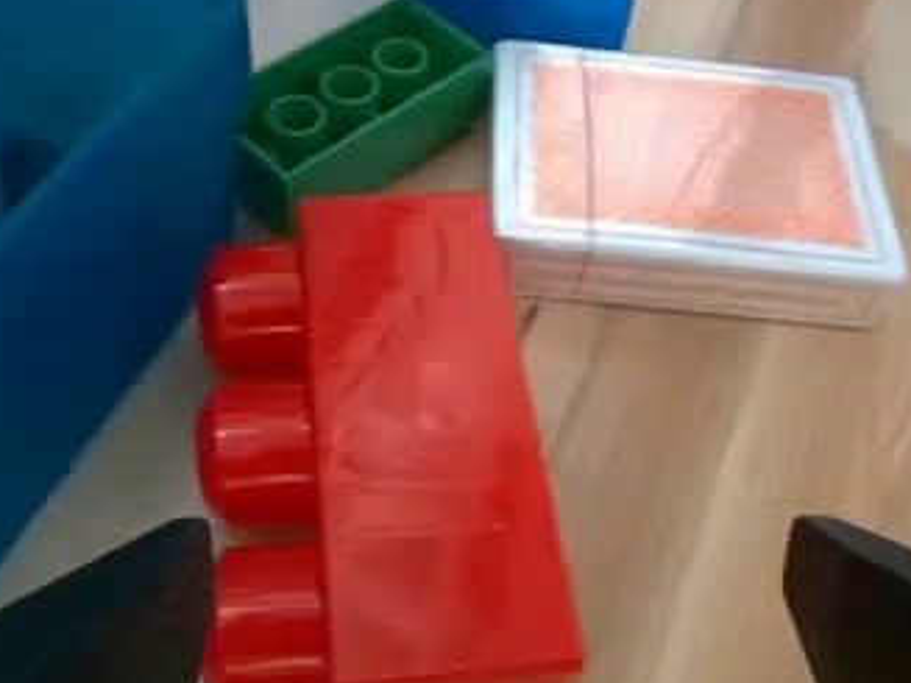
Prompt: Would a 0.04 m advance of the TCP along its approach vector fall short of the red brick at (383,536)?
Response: No

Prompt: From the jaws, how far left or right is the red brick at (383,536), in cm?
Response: Left by 1.8 cm

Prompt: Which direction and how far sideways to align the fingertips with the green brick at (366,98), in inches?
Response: Left by 1.0 in

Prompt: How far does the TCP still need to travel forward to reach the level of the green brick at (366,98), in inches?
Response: 4.7 in

